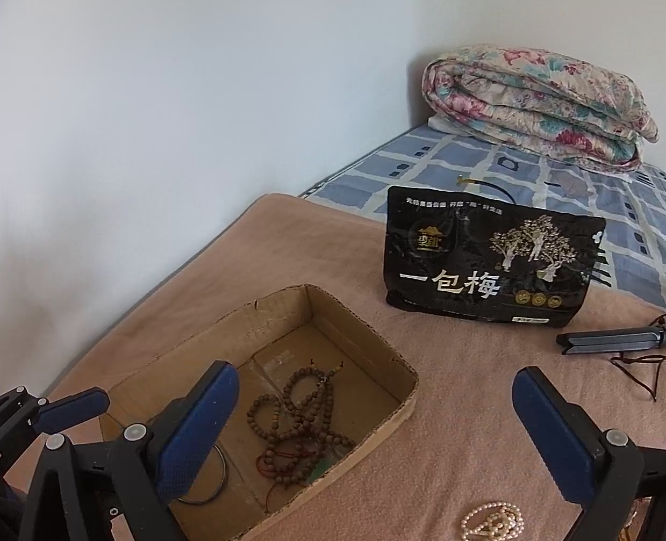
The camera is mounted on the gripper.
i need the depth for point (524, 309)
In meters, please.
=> 0.323 m
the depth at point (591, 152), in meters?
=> 0.696 m
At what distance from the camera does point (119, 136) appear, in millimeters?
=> 331 mm
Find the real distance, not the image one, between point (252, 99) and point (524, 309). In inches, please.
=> 20.0 in
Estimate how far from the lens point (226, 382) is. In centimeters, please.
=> 10.3 cm
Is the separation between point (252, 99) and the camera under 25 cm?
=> no
